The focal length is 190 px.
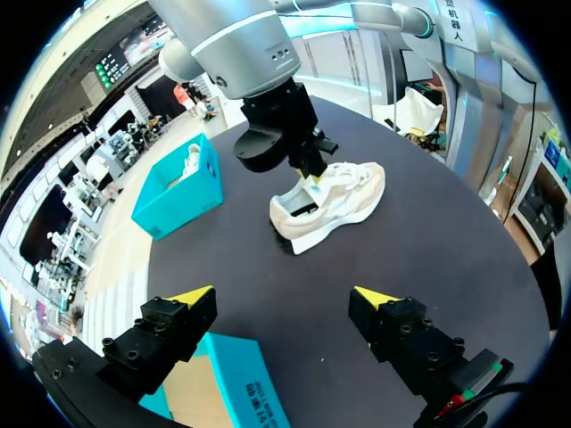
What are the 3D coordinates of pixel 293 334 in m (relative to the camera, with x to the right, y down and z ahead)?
(0.016, 0.204, 0.287)

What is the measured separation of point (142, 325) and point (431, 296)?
0.39 m

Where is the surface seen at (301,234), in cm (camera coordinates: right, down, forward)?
(3.2, 3.1, 35.0)

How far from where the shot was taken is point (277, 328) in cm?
30.1

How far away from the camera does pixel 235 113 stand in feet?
12.97

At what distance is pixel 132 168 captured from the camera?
190.67 inches

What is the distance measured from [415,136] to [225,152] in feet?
4.65

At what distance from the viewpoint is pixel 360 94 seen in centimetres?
271.1

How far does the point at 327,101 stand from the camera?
33.78 inches

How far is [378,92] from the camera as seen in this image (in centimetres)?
253.9

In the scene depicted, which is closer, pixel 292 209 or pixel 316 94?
pixel 292 209

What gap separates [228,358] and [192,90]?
24.172 feet

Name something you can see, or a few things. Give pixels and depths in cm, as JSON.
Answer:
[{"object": "shoe", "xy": [343, 201], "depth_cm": 34.1}]

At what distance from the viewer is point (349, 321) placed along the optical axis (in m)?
0.27

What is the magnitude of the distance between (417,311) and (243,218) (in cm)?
47.0

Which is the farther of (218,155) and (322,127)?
(218,155)

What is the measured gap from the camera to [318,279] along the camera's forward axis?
1.113 feet

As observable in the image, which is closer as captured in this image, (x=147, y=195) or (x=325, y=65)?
(x=147, y=195)
